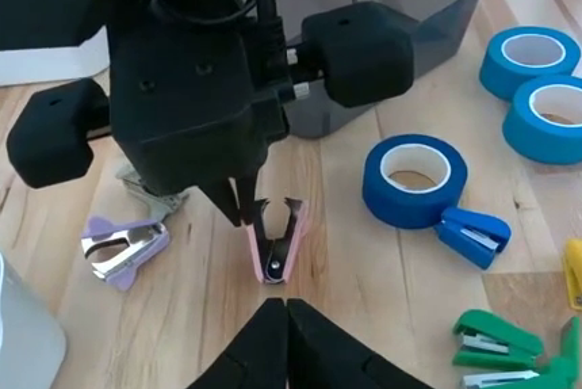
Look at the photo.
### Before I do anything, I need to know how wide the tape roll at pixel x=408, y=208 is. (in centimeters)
About 6.0 centimeters.

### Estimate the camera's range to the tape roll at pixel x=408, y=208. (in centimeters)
Estimated at 26.6 centimeters.

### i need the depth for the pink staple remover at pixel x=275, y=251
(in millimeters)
About 272 millimeters from the camera.

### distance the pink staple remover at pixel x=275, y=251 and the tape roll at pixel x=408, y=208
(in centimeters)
I'd say 8.5 centimeters.

